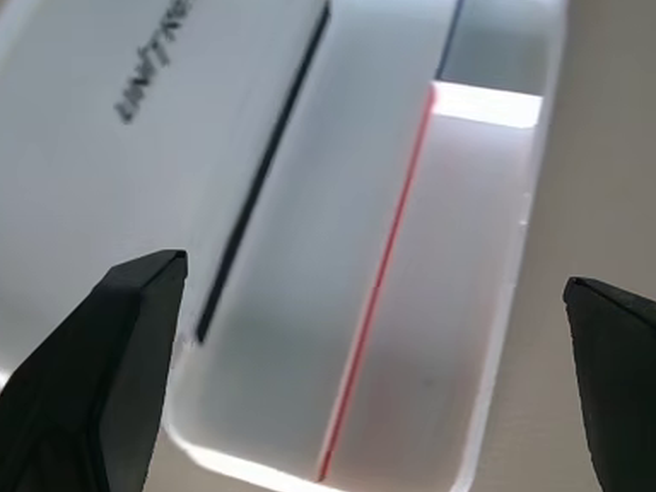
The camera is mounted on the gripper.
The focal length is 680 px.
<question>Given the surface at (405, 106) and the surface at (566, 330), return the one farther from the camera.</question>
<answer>surface at (405, 106)</answer>
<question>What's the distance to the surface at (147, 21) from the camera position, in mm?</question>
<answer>184</answer>
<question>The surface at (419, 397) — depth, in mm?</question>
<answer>189</answer>
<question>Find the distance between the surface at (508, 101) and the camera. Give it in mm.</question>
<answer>223</answer>
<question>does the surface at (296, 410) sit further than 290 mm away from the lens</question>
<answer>no</answer>
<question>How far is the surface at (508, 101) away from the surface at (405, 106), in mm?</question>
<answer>35</answer>
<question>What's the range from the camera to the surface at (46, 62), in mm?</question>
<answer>156</answer>
